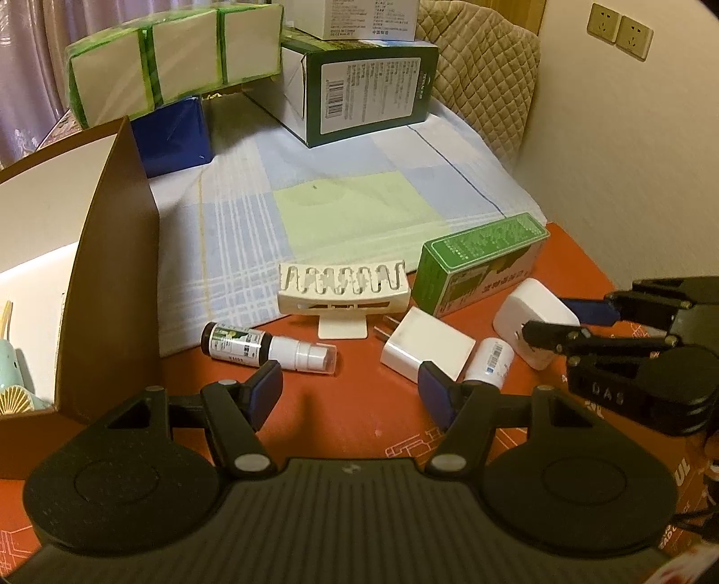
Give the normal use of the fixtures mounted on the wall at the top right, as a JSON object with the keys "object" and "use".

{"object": "wall sockets", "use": "supplying mains electricity to plugged-in devices"}

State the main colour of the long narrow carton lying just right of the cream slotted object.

The long narrow carton is mainly green.

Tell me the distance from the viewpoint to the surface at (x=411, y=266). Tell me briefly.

Its depth is about 10.9 inches.

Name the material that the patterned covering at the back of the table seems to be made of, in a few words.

Woven fabric

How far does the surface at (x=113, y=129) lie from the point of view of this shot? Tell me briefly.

Its depth is about 8.2 inches.

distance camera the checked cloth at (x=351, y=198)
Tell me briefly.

I'd say 13.0 inches.

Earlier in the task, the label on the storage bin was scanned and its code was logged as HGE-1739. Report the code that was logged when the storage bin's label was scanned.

The code logged for the storage bin was HGE-1739.

